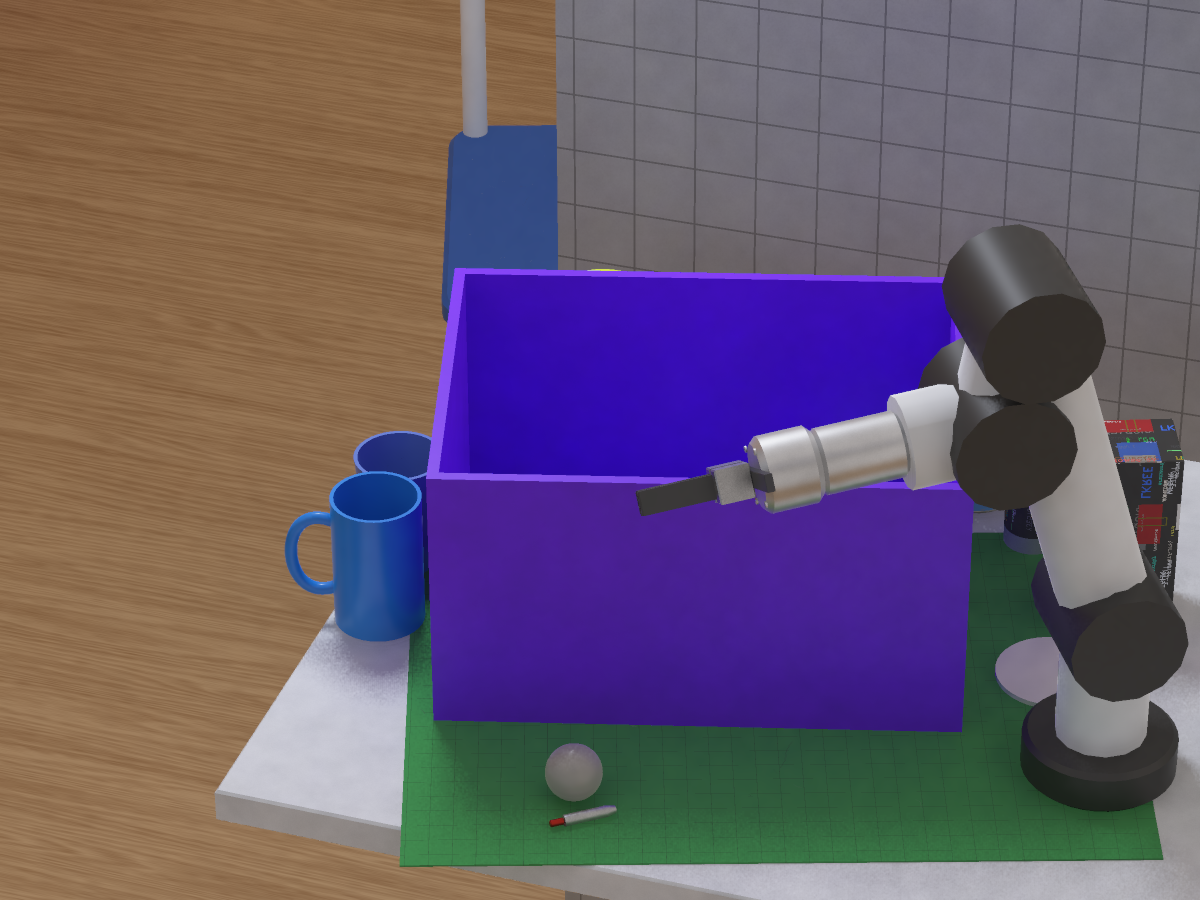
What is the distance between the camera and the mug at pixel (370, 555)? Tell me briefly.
337cm, roughly.

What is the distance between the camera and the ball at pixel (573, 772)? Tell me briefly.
322cm, roughly.

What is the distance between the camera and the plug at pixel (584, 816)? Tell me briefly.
322cm, roughly.

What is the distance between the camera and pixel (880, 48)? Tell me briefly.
371cm, roughly.

